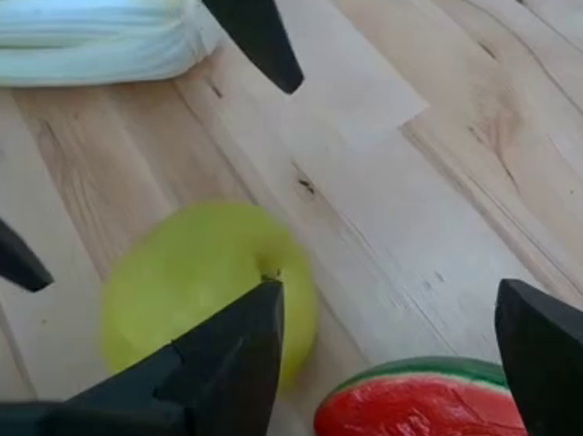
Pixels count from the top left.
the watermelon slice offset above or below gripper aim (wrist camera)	Down by 0.071 m
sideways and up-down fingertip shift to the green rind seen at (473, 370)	Right by 0.031 m; down by 0.052 m
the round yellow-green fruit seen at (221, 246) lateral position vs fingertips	Left by 0.052 m
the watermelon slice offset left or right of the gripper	Right by 0.013 m
